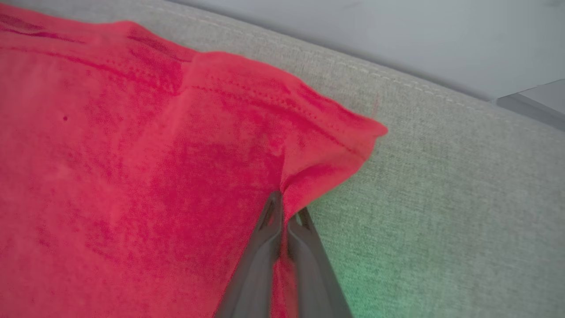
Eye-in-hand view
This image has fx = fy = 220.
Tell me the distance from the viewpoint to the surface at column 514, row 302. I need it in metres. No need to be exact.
Somewhere near 0.13 m.
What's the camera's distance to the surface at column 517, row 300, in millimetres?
Looks like 129 mm.
